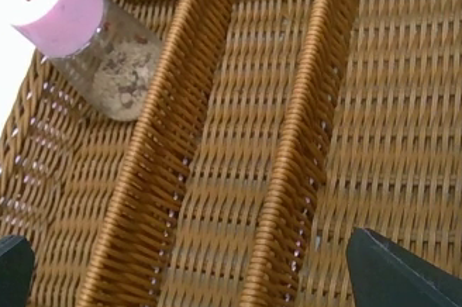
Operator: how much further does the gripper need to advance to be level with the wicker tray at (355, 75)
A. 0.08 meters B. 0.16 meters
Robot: B
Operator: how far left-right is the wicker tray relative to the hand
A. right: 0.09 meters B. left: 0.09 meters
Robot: A
